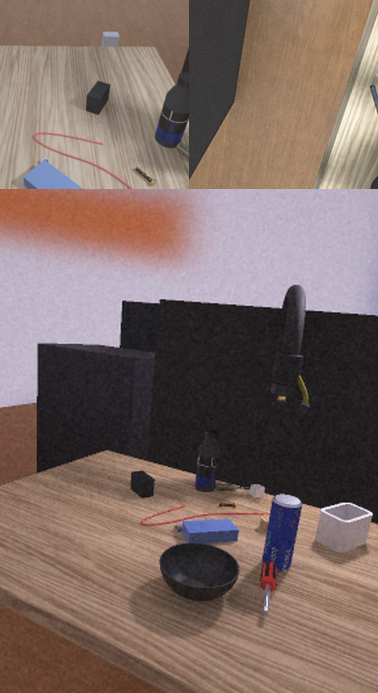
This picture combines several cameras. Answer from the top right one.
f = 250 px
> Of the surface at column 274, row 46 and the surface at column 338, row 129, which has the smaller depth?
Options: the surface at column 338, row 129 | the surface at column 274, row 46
the surface at column 338, row 129
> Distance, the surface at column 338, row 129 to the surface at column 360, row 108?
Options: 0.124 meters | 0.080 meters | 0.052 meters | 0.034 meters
0.034 meters
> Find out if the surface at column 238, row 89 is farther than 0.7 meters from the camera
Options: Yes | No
Yes
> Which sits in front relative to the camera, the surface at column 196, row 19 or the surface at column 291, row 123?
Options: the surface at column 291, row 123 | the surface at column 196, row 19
the surface at column 196, row 19
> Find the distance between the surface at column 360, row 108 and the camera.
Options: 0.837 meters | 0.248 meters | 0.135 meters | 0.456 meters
0.248 meters
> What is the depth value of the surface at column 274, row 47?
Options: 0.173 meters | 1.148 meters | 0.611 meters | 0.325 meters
1.148 meters
